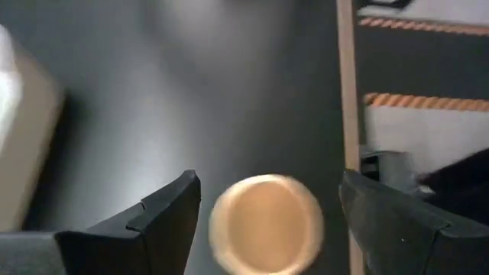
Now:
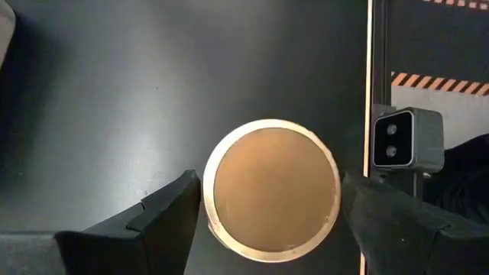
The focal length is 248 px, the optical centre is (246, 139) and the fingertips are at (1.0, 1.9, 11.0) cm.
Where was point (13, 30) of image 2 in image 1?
[58, 100]
